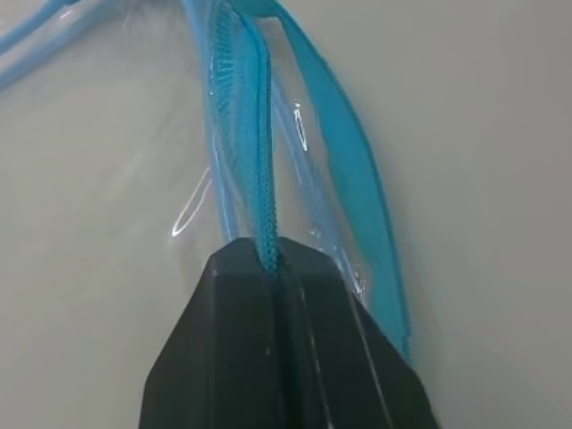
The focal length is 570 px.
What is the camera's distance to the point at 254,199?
93 millimetres

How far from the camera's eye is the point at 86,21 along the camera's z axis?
0.566 feet

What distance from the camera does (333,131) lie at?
130mm

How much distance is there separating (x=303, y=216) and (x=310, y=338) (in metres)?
0.05

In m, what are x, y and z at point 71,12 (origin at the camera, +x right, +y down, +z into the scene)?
(-0.068, -0.065, 0.177)

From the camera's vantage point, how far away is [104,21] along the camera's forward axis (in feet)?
0.56

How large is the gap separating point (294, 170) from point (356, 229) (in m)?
0.02

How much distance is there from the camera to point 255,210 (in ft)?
0.30

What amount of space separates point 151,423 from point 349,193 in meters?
0.07

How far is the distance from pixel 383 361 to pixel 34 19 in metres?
0.17

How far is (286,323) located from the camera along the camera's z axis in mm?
72

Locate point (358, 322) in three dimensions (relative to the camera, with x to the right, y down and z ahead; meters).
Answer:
(0.009, 0.013, 0.071)

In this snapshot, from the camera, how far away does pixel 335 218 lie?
120mm

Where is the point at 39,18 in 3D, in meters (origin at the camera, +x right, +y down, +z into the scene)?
(-0.082, -0.066, 0.184)

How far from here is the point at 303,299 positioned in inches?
2.82

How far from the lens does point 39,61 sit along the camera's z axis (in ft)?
0.57
